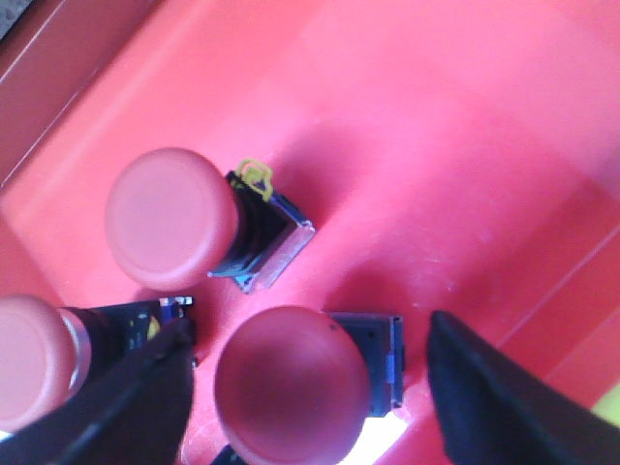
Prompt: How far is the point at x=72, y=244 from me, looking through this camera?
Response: ~228 millimetres

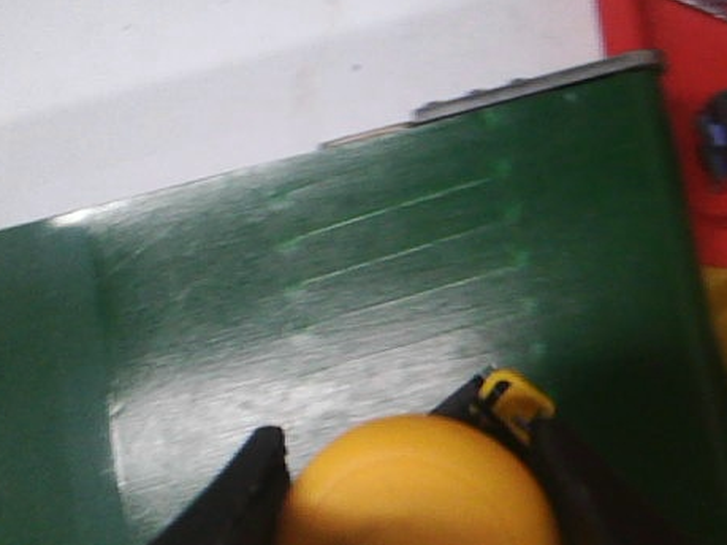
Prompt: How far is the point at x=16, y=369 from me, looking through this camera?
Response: ~272 millimetres

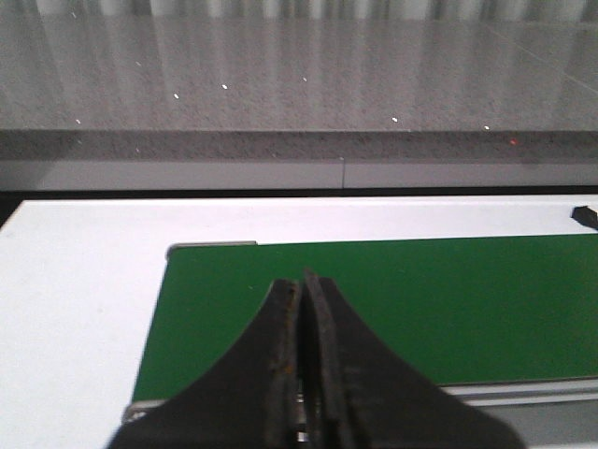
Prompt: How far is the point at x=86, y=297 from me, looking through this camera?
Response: ~453 millimetres

